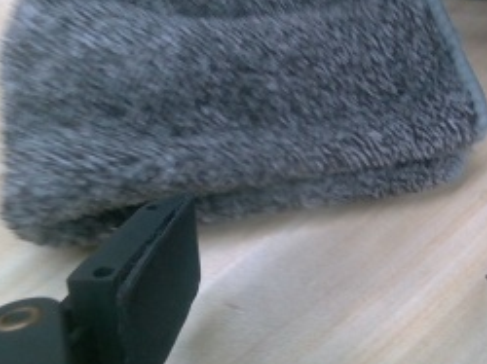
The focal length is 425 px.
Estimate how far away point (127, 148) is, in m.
0.12
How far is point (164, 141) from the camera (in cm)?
12.4
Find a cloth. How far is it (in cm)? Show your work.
Position in the image: (225, 94)
Edge pixels: (3, 102), (486, 102)
Apparent size = 486 - 3 = 483 px
Real size ≈ 15.2 cm
Depth = focal length × real size / apparent size = 425 × 15.2 / 483 = 13.4 cm
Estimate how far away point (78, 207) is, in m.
0.12
